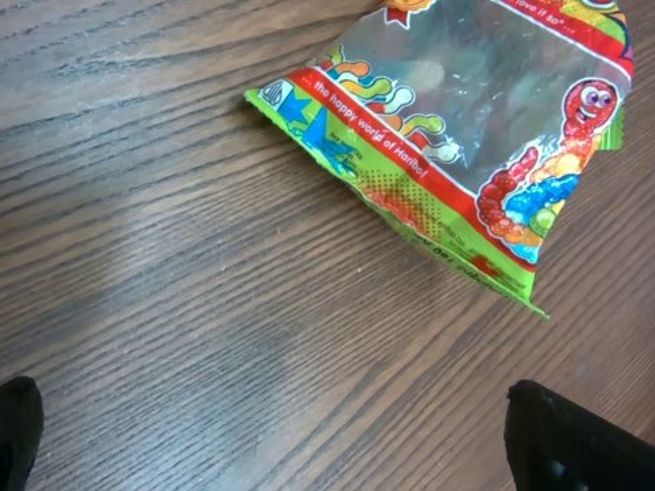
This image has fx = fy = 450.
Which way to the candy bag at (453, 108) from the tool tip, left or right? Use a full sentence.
The side of the gripper that the candy bag is on is the right.
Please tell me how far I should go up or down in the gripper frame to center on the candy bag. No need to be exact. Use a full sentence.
The gripper's vertical error to the candy bag, expressed in its own frame, is 5 centimeters up.
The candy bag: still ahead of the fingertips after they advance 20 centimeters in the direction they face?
Nope
